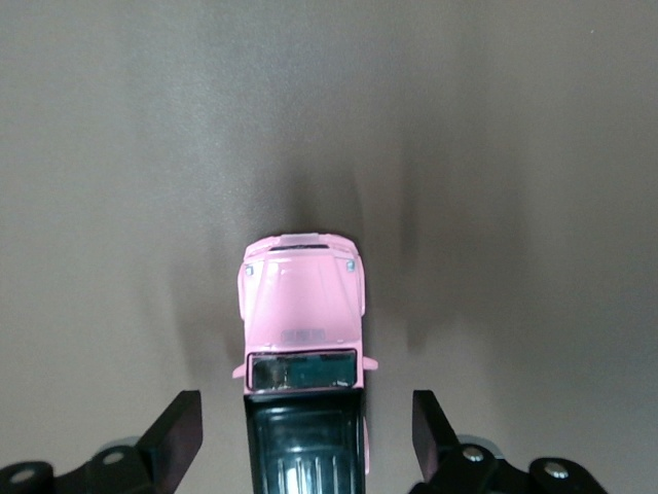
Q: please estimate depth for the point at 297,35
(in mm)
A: 160
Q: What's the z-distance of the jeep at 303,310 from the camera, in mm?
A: 140
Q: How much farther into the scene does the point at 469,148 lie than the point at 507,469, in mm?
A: 66
